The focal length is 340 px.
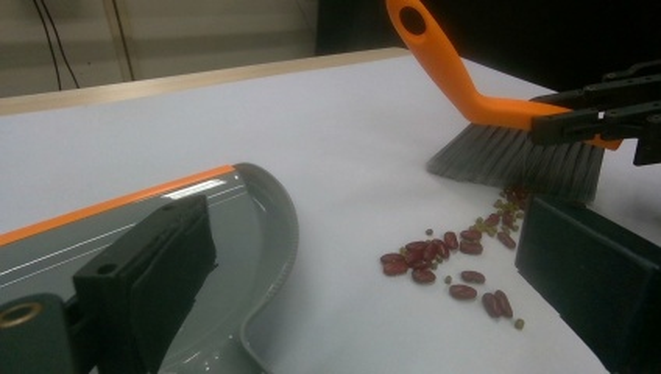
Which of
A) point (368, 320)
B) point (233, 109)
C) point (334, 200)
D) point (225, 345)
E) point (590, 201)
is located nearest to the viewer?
point (225, 345)

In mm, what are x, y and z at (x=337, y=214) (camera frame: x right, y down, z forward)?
(5, 20, 247)

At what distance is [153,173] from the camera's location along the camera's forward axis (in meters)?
0.258

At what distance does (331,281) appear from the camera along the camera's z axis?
0.199m

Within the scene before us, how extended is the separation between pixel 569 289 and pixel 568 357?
146 millimetres

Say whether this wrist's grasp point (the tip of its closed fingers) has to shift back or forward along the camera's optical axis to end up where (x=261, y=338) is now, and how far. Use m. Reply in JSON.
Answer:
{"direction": "forward", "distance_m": 0.053}

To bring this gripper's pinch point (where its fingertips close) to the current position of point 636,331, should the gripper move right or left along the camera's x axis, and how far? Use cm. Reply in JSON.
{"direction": "right", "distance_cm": 4.3}

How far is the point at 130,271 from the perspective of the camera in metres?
0.061

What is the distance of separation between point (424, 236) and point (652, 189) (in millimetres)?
266

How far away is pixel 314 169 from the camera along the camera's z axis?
289 millimetres

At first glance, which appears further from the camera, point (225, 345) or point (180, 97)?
point (180, 97)

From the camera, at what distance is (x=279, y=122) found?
1.141 feet

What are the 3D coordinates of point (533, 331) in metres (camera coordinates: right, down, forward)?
(0.113, 0.080, 0.187)

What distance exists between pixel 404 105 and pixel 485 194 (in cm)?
17.8

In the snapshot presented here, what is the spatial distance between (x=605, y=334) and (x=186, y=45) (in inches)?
61.95

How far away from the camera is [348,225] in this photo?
23.9 cm

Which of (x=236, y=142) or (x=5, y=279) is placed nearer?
(x=5, y=279)

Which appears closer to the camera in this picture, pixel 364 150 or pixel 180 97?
pixel 364 150

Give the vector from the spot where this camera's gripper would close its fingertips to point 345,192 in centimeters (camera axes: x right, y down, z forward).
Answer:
(0.2, -0.3, 15.4)

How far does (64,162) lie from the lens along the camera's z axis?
0.256 meters

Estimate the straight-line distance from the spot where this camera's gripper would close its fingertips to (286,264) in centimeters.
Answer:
6.7

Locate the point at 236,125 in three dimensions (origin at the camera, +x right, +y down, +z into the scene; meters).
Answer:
(-0.093, -0.061, 0.333)

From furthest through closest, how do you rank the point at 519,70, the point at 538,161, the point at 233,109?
1. the point at 519,70
2. the point at 233,109
3. the point at 538,161

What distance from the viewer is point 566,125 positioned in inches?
9.35

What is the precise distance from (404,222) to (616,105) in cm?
18.3

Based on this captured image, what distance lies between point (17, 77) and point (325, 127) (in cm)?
122.2

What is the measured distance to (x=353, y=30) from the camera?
57.20 inches
